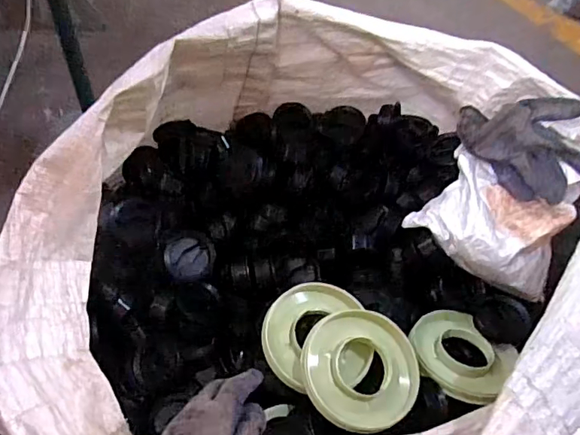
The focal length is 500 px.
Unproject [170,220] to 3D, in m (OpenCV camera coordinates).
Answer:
(-0.163, 0.004, 0.668)

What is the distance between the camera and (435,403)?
566mm

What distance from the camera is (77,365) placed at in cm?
54.8

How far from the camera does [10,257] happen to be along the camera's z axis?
49.7 centimetres

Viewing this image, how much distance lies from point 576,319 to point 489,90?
31.4cm

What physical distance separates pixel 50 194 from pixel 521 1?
7.065ft

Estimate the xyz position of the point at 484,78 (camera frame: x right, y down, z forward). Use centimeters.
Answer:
(25.3, -18.2, 67.3)

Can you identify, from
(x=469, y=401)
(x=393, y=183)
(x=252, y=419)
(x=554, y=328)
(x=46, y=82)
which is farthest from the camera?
(x=46, y=82)

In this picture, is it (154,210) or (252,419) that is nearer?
(252,419)

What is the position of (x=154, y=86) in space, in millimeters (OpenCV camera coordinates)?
(-154, -149, 554)

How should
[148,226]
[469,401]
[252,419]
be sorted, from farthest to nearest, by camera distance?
[148,226] → [469,401] → [252,419]

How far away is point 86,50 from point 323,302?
1.403m

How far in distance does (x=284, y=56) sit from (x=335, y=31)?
7.7 cm

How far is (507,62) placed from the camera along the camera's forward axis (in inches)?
24.98

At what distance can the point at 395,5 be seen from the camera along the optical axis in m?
2.087

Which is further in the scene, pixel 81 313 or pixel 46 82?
pixel 46 82

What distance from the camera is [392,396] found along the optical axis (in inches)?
21.90

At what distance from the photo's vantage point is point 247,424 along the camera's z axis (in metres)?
0.433

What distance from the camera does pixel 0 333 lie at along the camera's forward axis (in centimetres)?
48.4

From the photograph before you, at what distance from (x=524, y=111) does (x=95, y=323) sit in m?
0.616

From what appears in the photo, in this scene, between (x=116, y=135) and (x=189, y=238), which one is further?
(x=189, y=238)

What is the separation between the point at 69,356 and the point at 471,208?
1.714 ft

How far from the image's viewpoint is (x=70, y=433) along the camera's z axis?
0.467 meters
